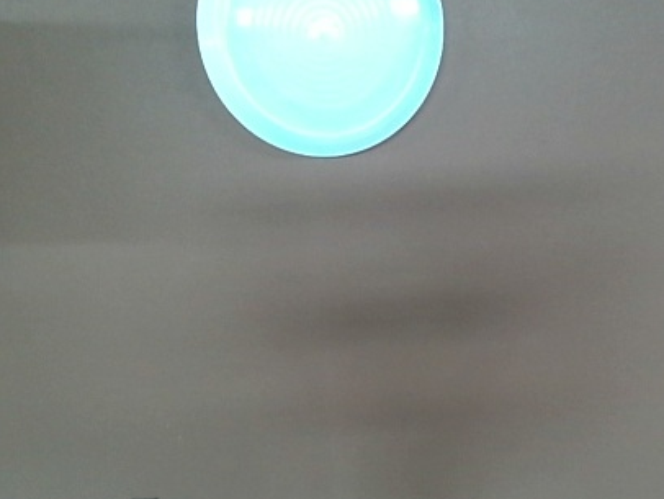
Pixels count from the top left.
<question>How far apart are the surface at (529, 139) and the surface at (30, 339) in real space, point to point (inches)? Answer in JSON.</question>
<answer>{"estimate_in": 18.7}</answer>
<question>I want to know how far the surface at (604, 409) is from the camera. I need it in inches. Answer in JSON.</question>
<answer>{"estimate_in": 22.3}</answer>
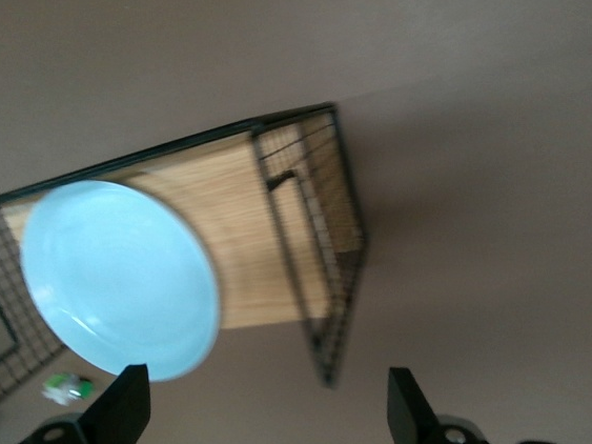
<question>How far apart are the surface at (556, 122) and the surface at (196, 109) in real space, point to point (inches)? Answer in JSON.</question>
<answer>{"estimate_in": 14.3}</answer>
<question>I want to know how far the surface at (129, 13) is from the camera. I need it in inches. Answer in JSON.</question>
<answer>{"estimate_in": 17.4}</answer>
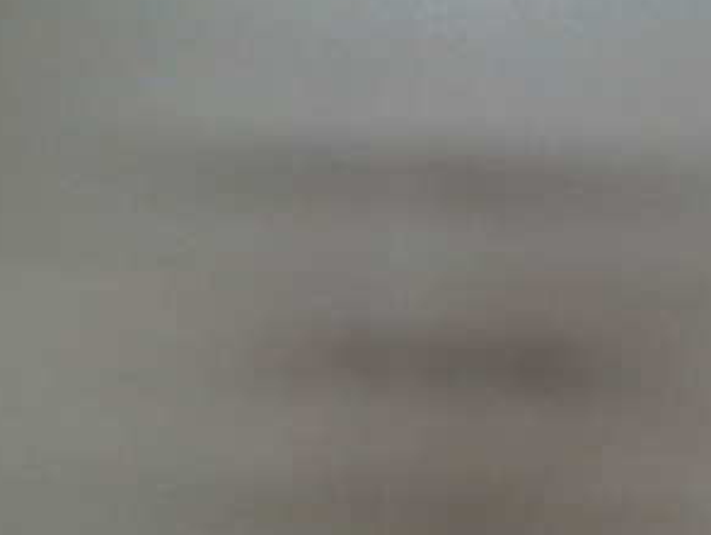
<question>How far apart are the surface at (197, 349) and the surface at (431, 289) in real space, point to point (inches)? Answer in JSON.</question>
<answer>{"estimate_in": 5.4}</answer>
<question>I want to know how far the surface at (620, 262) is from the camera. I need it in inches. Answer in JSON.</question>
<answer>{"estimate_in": 19.5}</answer>
